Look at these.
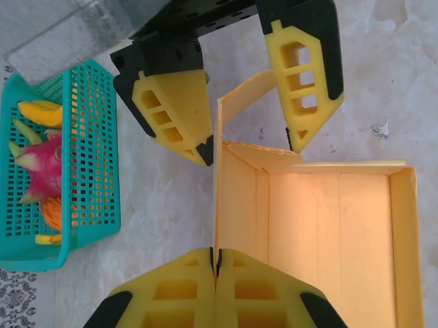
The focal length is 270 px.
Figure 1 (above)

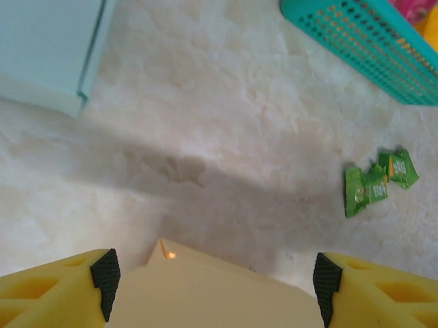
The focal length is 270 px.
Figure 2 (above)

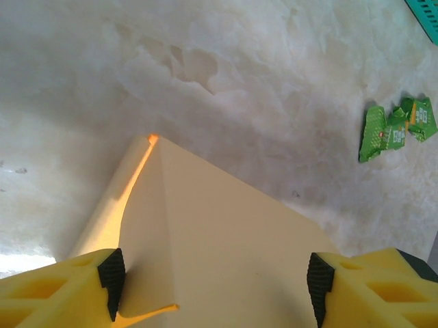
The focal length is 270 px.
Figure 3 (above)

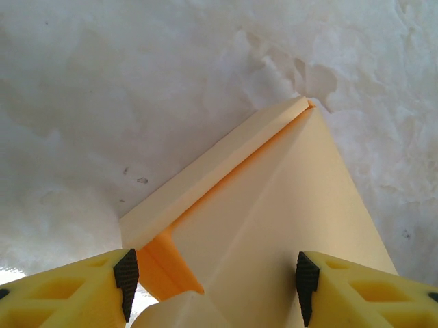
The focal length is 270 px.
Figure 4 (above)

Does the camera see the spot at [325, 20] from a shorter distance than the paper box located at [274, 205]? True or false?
False
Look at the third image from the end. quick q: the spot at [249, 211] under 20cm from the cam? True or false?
False
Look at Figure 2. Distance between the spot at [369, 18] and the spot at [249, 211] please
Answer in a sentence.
They're about 21.7cm apart.
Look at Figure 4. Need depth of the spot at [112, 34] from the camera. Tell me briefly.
Looks like 12.5cm.
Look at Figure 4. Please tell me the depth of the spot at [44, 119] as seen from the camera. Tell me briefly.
Estimated at 11.7cm.
